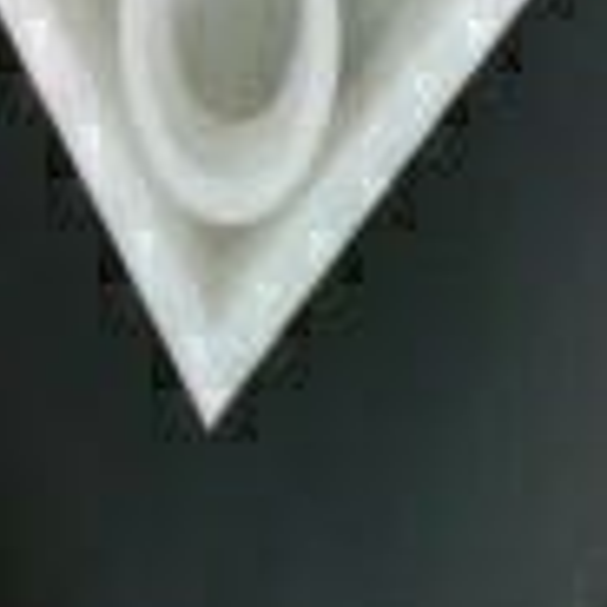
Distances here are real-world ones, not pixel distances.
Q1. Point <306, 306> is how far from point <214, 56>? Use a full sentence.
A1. A string stretched from point <214, 56> to point <306, 306> would measure 1.2 inches.

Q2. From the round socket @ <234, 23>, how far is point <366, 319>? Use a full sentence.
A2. The straight-line distance between the round socket @ <234, 23> and point <366, 319> is 1.6 inches.

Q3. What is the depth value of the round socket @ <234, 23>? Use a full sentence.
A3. Looking through the camera, the round socket @ <234, 23> is about 7.2 inches away.

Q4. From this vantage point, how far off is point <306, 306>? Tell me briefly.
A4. The camera sees point <306, 306> at a depth of 7.6 inches.

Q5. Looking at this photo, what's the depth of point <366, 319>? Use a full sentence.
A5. From the viewpoint of this photo, point <366, 319> is 7.6 inches away.

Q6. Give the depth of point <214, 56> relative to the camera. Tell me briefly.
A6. The camera sees point <214, 56> at a depth of 7.2 inches.

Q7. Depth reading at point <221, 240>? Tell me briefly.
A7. Point <221, 240> has a depth from the camera of 7.4 inches.

